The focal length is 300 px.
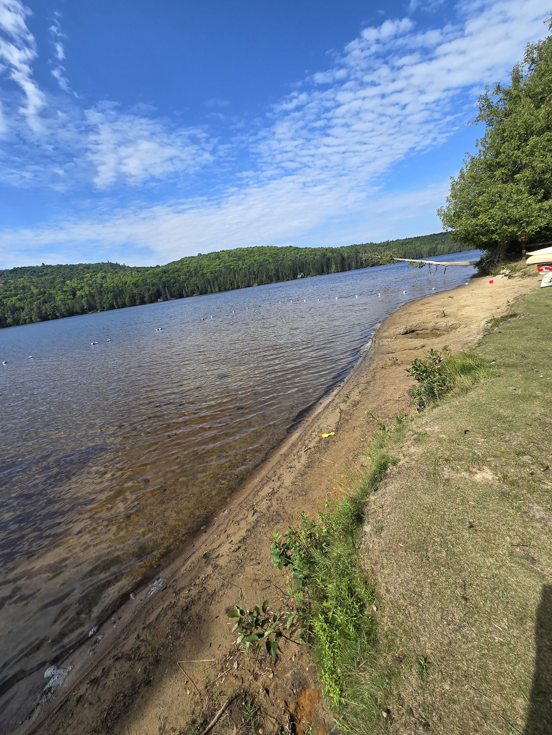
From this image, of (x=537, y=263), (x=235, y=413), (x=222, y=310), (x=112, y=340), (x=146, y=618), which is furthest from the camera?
(x=222, y=310)

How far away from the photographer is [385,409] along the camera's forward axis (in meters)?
8.56

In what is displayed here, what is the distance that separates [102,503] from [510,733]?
805 centimetres

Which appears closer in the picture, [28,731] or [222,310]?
[28,731]

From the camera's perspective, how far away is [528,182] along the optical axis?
22.7m

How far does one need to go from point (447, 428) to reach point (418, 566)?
2.76 m

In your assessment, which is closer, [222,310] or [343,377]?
[343,377]

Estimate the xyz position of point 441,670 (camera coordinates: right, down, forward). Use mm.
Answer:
(1277, 2350, 2308)

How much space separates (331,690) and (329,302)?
38.6m

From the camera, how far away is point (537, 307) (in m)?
11.2

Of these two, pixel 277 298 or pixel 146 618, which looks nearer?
pixel 146 618

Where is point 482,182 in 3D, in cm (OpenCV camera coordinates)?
(1773, -1587, 2575)

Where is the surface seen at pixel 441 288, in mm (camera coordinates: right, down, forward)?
(18262, -8699, 33143)

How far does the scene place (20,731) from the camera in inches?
140

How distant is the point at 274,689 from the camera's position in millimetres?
3107

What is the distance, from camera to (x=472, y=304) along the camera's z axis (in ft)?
58.8

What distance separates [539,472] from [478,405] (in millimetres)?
2035

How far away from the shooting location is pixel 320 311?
106ft

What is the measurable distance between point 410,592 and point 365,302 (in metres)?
33.9

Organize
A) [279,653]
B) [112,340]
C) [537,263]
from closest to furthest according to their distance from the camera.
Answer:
1. [279,653]
2. [537,263]
3. [112,340]

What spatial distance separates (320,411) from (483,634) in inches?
303

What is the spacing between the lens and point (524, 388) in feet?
18.6

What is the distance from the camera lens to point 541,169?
70.9ft
